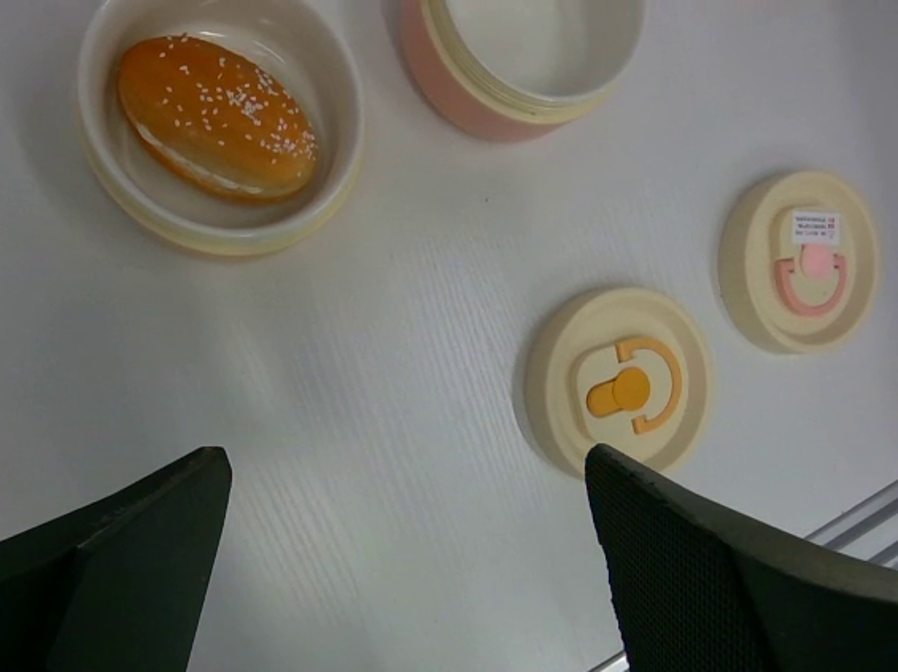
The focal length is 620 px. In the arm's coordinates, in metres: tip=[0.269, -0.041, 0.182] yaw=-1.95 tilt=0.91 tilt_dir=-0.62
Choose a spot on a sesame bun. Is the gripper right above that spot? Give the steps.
Sesame bun: at (207, 112)
Where the gripper would land: (305, 420)
Error right in the picture ≈ -0.046 m
Error up in the picture ≈ 0.122 m
Picture right, in the arm's axes = (cos(yaw), sin(yaw)) = (cos(-1.95), sin(-1.95)) = (-0.370, -0.929)
Picture up, in the arm's axes = (-sin(yaw), cos(yaw)) = (0.929, -0.370)
Move = error right · picture right + error up · picture up = -0.046 · (-0.370, -0.929) + 0.122 · (0.929, -0.370) = (0.130, -0.002) m
New position = tip + move = (0.269, -0.041) + (0.130, -0.002) = (0.399, -0.043) m
Distance to move = √(0.130² + (-0.002)²) = 0.130 m
Lined up (within 0.02 m)? 0.130 ≥ 0.02, so no
